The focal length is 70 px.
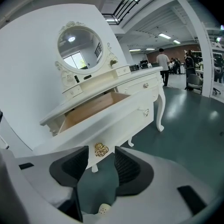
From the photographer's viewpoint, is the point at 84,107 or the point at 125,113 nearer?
the point at 125,113

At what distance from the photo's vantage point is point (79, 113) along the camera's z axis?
14.55 inches

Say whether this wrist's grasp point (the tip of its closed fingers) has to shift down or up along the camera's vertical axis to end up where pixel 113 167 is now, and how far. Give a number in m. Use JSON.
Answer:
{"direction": "down", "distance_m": 0.553}

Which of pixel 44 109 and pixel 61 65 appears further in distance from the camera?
pixel 44 109

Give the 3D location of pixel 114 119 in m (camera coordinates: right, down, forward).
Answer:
(0.005, 0.017, 0.148)

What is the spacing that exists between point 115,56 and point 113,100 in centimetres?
59.5

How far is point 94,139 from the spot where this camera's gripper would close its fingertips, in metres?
0.04

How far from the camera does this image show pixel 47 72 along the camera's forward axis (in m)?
0.44

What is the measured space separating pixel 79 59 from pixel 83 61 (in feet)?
1.32

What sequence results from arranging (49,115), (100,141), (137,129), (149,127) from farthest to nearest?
(149,127), (49,115), (137,129), (100,141)

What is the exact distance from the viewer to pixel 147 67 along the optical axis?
15.107 ft

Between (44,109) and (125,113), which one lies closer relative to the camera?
(125,113)

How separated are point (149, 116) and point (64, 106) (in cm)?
36.7

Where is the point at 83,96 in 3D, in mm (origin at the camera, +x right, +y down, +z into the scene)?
(-138, -75, 297)

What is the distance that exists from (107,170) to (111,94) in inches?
30.52

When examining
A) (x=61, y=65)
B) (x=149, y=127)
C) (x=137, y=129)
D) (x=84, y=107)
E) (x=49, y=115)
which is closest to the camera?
(x=137, y=129)

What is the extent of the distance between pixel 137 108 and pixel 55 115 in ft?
1.17

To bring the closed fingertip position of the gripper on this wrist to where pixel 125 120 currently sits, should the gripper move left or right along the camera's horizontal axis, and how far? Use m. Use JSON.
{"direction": "right", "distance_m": 0.057}

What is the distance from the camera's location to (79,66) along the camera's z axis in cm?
446.9

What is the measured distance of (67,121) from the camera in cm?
30.6

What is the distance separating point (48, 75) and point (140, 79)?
86.0cm

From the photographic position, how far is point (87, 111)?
15.35 inches

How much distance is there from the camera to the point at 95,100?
39.2 cm

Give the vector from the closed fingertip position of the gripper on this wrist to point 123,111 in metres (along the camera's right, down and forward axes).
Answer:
(0.051, -0.057, 0.055)

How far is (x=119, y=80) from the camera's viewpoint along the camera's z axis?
35.4cm

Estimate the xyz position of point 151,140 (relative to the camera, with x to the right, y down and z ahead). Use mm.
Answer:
(495, 345, 731)

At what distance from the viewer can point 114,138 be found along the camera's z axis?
15.7cm
